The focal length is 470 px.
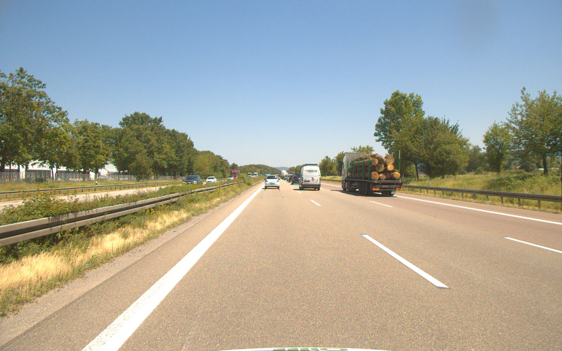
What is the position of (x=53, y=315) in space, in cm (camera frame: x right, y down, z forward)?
(-257, 151, 524)

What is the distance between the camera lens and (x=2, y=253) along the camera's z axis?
674 cm

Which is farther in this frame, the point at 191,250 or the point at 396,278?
the point at 191,250

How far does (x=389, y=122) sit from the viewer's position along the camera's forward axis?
71212mm

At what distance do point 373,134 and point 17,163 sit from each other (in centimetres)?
5575

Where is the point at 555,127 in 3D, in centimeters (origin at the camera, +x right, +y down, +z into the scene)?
(2019, -321, 3535)

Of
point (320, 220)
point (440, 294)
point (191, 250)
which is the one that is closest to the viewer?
point (440, 294)

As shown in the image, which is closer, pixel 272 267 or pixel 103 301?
pixel 103 301

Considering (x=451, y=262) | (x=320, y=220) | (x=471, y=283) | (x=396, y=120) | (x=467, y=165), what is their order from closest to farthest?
1. (x=471, y=283)
2. (x=451, y=262)
3. (x=320, y=220)
4. (x=467, y=165)
5. (x=396, y=120)

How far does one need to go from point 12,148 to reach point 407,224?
6754cm

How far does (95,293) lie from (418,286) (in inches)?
169

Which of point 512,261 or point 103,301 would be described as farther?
point 512,261

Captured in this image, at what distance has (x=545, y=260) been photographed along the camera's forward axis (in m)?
8.86

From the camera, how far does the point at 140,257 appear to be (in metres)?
8.94

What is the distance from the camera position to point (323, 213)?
62.4 ft

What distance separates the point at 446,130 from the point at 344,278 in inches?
2142

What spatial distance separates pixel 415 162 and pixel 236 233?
56.1m

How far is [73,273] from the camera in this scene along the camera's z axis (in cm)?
718

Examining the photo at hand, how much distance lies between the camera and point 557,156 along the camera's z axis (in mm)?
37420

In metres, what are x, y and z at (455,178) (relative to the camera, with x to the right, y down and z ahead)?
(17.17, 0.57, 47.84)

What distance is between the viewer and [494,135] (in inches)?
1719

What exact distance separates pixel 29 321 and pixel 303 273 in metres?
3.80

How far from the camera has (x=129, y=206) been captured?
12934mm
